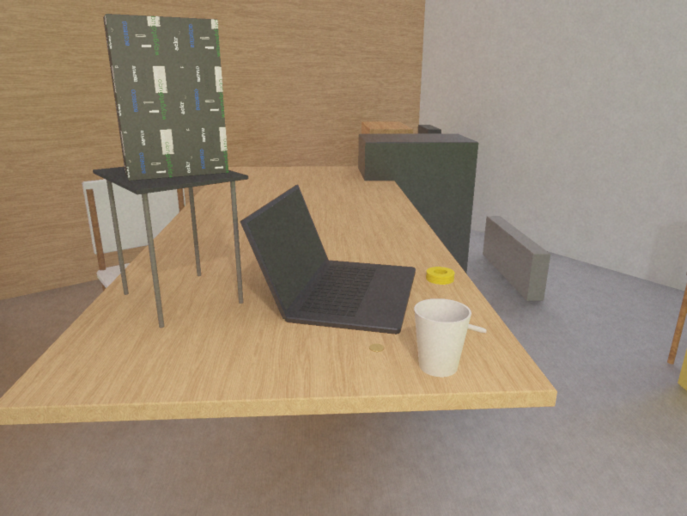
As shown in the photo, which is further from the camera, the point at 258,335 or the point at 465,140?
the point at 465,140

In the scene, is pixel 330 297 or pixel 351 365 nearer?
pixel 351 365

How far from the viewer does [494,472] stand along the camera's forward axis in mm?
1736

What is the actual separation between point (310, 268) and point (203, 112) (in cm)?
40.3

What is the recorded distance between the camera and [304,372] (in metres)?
0.809

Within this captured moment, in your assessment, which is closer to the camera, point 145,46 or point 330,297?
point 145,46

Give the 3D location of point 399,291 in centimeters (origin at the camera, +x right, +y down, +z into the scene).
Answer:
(12.0, 7.0, 108.5)

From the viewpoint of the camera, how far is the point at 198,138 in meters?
0.938

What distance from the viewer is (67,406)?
0.727 metres

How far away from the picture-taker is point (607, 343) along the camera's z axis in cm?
257.5

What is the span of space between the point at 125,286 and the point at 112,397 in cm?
39.1

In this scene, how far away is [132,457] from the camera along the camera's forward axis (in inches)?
70.70

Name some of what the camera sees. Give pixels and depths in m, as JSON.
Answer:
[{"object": "laptop", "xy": [319, 278], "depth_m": 1.152}, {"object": "cup", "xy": [440, 335], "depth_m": 0.764}, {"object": "box", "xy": [167, 95], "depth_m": 0.891}]

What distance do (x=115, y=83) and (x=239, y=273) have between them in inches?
15.91

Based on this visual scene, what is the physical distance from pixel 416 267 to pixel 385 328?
1.179 feet

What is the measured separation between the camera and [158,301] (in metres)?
0.931

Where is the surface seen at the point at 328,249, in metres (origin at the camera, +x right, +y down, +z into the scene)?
(-0.041, -0.022, 1.376)

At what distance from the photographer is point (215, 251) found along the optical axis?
135.9cm
